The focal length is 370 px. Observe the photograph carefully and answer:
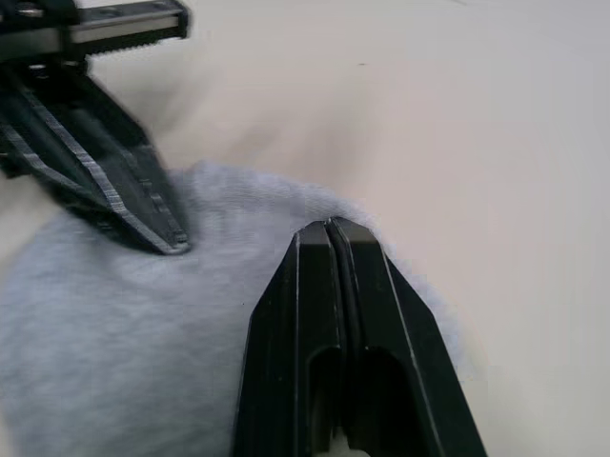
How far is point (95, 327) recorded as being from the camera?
0.283ft

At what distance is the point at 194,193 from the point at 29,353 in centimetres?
5.9

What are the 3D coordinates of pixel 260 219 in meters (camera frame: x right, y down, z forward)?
(-0.013, -0.002, 0.112)

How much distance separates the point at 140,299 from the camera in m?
0.095

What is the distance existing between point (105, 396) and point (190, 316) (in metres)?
0.024

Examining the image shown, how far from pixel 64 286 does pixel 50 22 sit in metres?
0.079

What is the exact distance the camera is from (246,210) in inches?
4.49

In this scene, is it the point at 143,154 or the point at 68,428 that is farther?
the point at 143,154

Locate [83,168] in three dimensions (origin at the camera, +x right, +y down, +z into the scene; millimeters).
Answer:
(-64, -16, 107)

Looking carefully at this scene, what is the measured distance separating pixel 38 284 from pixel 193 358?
51 mm

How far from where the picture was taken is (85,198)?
0.109m

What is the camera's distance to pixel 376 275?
6.7 cm

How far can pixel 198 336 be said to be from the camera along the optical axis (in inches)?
3.30

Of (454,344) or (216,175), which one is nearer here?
(454,344)

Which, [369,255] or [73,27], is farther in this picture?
[73,27]

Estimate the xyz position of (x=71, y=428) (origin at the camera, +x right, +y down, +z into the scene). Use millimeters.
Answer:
(-44, 38, 69)

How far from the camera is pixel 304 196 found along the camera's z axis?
11.5cm

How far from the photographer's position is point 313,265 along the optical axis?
69 millimetres

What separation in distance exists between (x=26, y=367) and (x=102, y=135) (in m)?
0.070

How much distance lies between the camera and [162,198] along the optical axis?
109 millimetres

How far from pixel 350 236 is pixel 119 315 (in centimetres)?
5.9
